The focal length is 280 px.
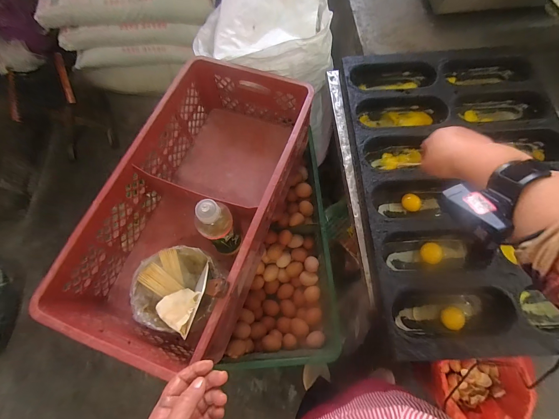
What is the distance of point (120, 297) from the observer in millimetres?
677

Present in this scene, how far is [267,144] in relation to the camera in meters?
0.780

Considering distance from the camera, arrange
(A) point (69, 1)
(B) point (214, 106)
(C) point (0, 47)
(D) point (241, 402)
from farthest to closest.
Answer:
(C) point (0, 47), (A) point (69, 1), (D) point (241, 402), (B) point (214, 106)

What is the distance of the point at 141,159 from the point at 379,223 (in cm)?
52.6

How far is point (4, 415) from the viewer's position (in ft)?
3.376

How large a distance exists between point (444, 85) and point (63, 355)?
1.478 meters

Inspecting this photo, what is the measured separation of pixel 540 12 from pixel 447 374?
1026mm

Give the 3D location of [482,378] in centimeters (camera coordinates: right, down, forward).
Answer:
(65.2, 54.4, 88.9)

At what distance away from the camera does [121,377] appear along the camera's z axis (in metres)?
1.099

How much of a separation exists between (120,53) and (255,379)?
64.05 inches

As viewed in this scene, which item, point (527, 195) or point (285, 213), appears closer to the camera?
point (527, 195)

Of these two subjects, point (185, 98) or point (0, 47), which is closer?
point (185, 98)

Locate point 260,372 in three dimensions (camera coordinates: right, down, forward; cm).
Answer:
(-7.3, 63.3, 106.7)

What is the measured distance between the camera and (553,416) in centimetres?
91.3

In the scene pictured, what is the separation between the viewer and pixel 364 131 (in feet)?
1.766

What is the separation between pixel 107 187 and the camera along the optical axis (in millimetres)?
564

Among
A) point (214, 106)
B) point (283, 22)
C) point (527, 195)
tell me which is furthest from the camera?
point (214, 106)

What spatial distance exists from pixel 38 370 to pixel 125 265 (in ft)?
2.483

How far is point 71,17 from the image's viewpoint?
124.3cm

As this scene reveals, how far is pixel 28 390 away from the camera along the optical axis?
1.037m

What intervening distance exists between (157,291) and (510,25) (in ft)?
3.381

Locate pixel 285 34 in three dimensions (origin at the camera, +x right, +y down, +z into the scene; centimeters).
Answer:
(1.4, -42.2, 66.3)

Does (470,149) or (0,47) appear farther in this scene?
(0,47)
